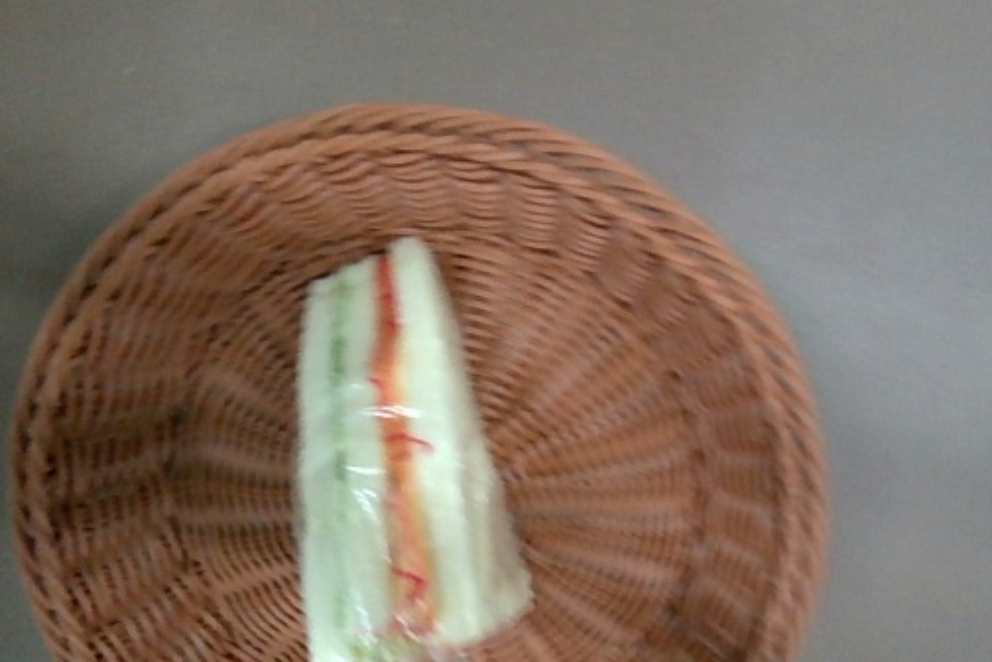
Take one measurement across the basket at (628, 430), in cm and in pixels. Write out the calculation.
Real size ≈ 28.9 cm
Edge pixels: (12, 489), (823, 489)
Size in pixels = 823 - 12 = 811 px
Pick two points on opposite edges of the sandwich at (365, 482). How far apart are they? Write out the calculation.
Real size ≈ 6.0 cm
Edge pixels: (295, 503), (486, 448)
Size in pixels = √((486 - 295)² + (503 - 448)²) = 199 px
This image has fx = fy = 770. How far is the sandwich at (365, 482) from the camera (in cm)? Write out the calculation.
Depth = focal length × real size / size in pixels = 770 × 6.0 / 199 = 23.2 cm
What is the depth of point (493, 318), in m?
0.30
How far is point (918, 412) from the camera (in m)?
0.33
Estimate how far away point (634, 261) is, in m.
0.27
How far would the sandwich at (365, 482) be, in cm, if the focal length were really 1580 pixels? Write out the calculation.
Depth = focal length × real size / size in pixels = 1580 × 6.0 / 199 = 47.6 cm
